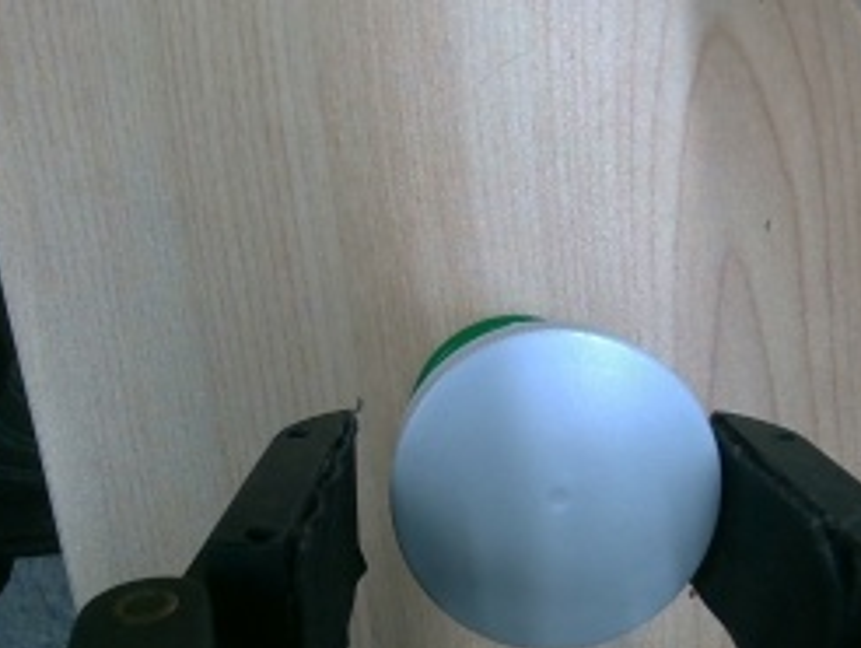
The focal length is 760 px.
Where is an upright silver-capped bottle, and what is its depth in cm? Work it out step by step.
Position in the image: (554, 509)
Edge pixels: (390, 486), (719, 486)
Apparent size = 719 − 390 = 329 px
Real size ≈ 3.7 cm
Distance from the camera = focal length × real size / apparent size = 760 × 3.7 / 329 = 8.5 cm
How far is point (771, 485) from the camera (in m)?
0.079
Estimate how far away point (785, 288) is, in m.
0.142
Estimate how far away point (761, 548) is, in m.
0.081
